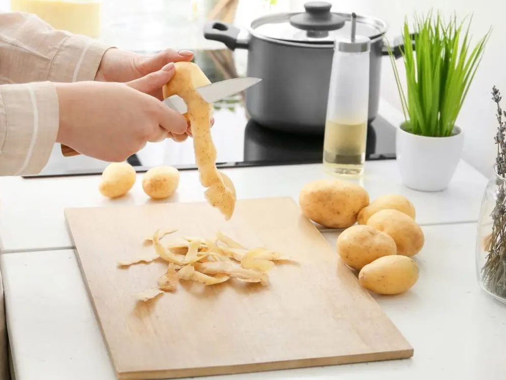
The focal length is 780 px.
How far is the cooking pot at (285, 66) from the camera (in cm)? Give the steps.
Edge pixels: (204, 36), (385, 36)
True span ≈ 29.7 cm
Span in pixels = 385 - 204 = 181 px
Depth = focal length × true span / span in pixels = 780 × 29.7 / 181 = 128.0 cm
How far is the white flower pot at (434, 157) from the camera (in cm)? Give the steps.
Edge pixels: (404, 122), (404, 184)
True span ≈ 8.9 cm
Span in pixels = 184 - 122 = 62 px
Depth = focal length × true span / span in pixels = 780 × 8.9 / 62 = 112.0 cm
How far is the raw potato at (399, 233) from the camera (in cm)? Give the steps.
Edge pixels: (377, 211), (419, 251)
True span ≈ 6.8 cm
Span in pixels = √((419 - 377)² + (251 - 211)²) = 58 px
Depth = focal length × true span / span in pixels = 780 × 6.8 / 58 = 91.4 cm
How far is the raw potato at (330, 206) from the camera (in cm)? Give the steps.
Edge pixels: (298, 201), (369, 201)
True span ≈ 9.0 cm
Span in pixels = 369 - 298 = 71 px
Depth = focal length × true span / span in pixels = 780 × 9.0 / 71 = 98.9 cm
